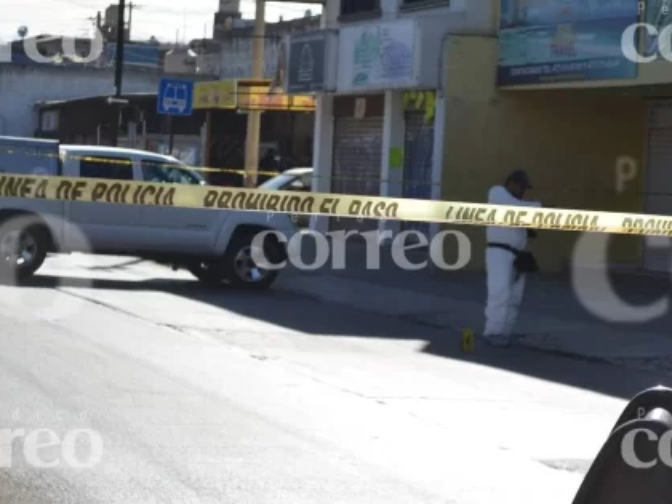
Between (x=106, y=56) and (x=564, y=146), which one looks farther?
(x=106, y=56)

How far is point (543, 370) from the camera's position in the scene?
46.1 feet

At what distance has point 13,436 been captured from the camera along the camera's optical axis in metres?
9.09

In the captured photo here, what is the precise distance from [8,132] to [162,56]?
9.02m

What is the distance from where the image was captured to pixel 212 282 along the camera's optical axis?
22.0m

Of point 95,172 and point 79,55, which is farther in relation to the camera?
point 79,55

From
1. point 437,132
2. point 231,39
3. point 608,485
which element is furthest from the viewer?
point 231,39

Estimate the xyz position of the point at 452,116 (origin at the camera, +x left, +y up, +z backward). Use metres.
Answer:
(-1.87, 2.20, -24.63)

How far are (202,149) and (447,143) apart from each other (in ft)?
64.3

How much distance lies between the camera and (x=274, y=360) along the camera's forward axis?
1354cm

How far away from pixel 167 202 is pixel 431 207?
1.53 m

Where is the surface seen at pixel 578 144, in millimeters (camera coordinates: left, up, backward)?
(-4056, 1794, -25471)

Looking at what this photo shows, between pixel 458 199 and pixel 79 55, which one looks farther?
pixel 79 55

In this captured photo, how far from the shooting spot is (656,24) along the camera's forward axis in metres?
20.5

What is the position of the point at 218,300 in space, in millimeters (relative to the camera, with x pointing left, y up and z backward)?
(1514, -618, -19667)

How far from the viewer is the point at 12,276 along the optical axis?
20.2 m

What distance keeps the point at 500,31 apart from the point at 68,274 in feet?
26.2

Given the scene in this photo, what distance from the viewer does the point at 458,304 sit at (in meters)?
20.1

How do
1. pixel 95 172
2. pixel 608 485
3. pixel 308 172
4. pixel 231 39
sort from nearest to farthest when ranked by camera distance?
pixel 608 485 → pixel 95 172 → pixel 308 172 → pixel 231 39

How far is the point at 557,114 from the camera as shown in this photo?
25.2 m

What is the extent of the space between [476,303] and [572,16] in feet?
16.7

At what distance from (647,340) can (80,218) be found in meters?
7.87

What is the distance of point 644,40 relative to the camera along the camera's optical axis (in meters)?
20.7
